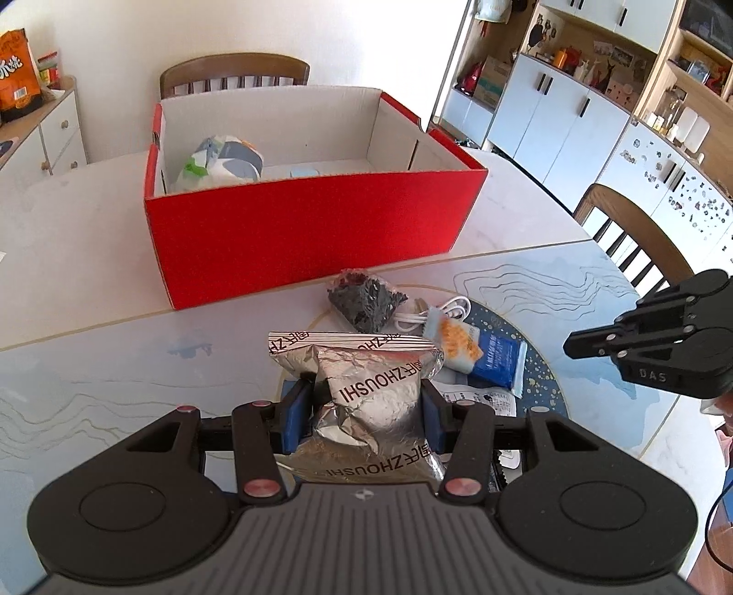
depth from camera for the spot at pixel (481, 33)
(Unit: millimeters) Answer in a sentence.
It's about 2112 millimetres away.
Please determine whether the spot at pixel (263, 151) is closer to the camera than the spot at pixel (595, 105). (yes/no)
yes
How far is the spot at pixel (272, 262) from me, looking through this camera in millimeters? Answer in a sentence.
The depth is 256 millimetres.
